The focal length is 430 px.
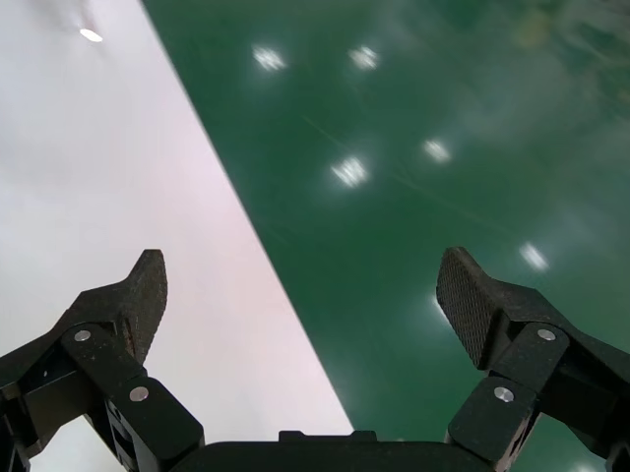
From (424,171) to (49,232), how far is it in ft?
2.19

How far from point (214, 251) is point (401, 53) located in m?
0.74

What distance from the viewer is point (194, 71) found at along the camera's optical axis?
2.622 ft

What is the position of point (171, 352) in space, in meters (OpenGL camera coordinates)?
(-0.178, -0.145, -0.517)

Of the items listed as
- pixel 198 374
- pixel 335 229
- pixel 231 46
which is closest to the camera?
pixel 198 374

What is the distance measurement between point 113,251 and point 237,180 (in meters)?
0.23

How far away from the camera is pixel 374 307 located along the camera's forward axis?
66.4cm

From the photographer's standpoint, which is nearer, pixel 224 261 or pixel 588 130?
pixel 224 261

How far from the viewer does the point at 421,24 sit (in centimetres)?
118.4

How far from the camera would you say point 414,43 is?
1.12m

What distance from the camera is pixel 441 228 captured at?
0.80 meters

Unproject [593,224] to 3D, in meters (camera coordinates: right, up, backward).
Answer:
(0.591, 0.024, -0.967)

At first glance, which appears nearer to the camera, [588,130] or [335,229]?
[335,229]

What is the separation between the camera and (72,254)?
53.5cm

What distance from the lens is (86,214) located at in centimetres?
57.2

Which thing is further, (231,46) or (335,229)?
(231,46)

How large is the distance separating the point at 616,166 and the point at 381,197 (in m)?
0.72

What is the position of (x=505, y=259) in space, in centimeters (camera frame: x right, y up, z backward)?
(34.7, -4.3, -81.9)

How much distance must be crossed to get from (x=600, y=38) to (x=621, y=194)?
78.9cm

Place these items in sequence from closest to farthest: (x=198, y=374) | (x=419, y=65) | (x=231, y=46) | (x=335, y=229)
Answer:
(x=198, y=374) < (x=335, y=229) < (x=231, y=46) < (x=419, y=65)

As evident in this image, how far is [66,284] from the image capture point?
20.15 inches

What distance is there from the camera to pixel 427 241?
0.78 metres

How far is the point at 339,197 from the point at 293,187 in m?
0.08
